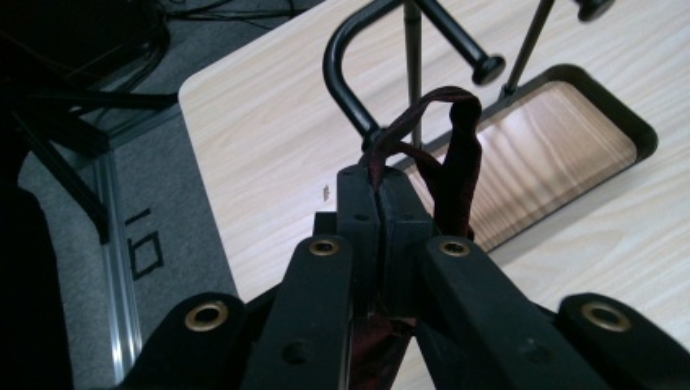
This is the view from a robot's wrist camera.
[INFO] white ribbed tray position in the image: Not visible.
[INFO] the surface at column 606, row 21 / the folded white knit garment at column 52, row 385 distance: No folded white knit garment in this image.
